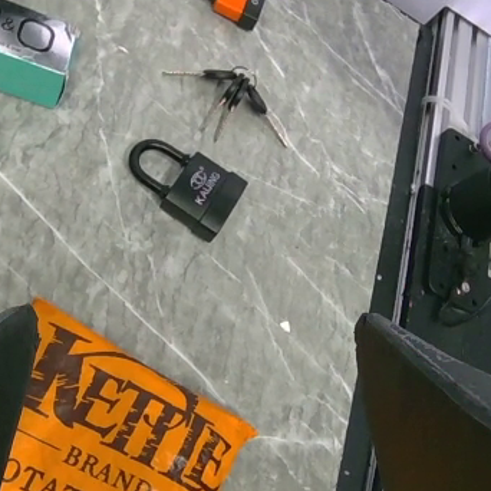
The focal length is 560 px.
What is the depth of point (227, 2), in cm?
51.0
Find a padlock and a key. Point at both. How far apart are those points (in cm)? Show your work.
Padlock: pixel (201, 197), depth ≈ 41.7 cm
Key: pixel (256, 102), depth ≈ 49.1 cm
Difference in the image plane ≈ 10.1 cm
Depth difference = 49.1 - 41.7 = 7.4 cm
Distance = sqrt(difference in the image plane^2 + depth difference^2) = sqrt(10.1^2 + 7.4^2) = 12.5 cm
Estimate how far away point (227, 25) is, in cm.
52.5
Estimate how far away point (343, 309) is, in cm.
47.0
